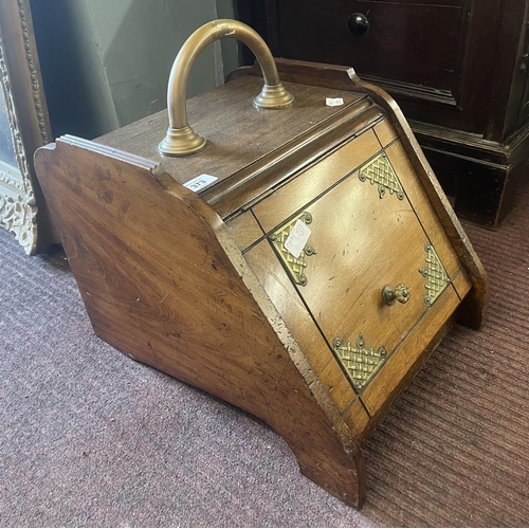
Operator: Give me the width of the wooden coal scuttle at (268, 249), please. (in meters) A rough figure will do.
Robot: around 0.38 meters
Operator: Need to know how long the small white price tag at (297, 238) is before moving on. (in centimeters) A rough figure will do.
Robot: around 4 centimeters
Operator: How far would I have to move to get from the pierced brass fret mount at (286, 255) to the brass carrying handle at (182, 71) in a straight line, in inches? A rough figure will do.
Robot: around 9 inches
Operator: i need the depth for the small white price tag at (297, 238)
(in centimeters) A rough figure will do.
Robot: around 89 centimeters
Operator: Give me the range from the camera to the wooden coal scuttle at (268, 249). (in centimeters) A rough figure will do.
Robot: around 87 centimeters
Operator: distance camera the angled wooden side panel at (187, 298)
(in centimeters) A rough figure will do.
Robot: around 90 centimeters
